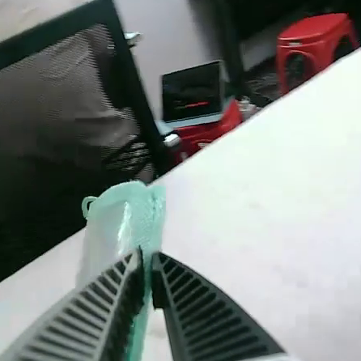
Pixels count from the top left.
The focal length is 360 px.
How far away does the red stool at (312, 43) sit from the point where this was shot?
=> 181.6 centimeters
depth of the spot at pixel (257, 11)
=> 233.1 centimeters
Is the spot at pixel (279, 315) or is the spot at pixel (184, 28) the farther one from the camera?
=> the spot at pixel (184, 28)
